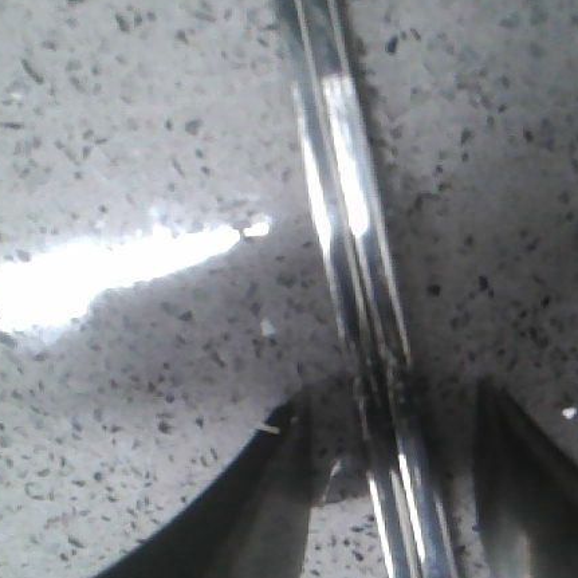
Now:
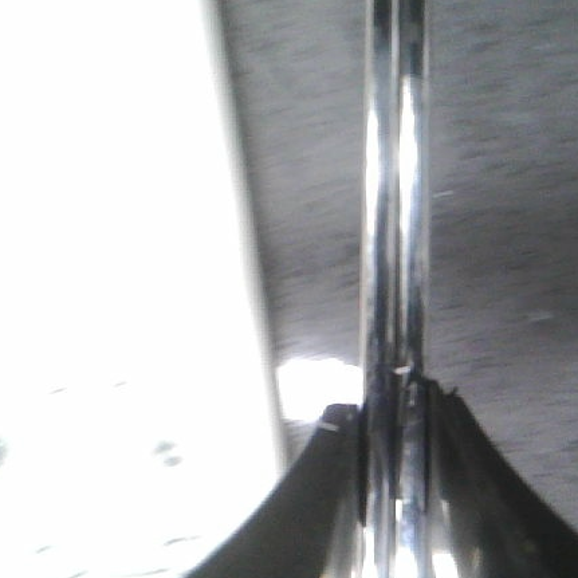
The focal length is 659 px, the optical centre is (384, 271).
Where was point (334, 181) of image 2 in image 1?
out of view
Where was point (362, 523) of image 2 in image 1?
moved
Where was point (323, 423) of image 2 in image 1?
on the gripper
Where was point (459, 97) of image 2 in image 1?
out of view
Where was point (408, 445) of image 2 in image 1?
moved
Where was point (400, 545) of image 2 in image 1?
moved
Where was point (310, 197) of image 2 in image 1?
out of view
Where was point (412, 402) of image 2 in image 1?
moved
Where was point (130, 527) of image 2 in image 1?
out of view
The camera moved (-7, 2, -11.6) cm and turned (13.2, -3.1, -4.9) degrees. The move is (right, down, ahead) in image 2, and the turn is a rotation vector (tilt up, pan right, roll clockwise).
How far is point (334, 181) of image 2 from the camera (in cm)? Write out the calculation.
In image 1: out of view, so can't triangulate
Depth by eye ≈ 22.6 cm
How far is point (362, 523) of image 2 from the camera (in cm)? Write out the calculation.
In image 1: it moved, so can't triangulate
Depth by eye ≈ 10.3 cm
